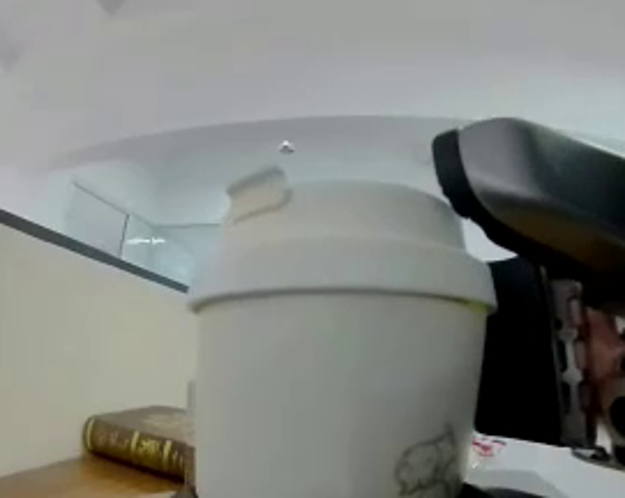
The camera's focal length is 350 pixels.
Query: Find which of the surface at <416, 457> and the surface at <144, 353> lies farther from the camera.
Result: the surface at <144, 353>
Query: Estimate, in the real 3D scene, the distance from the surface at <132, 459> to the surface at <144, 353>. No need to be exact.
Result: 20 centimetres
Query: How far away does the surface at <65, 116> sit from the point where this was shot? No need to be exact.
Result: 251 centimetres
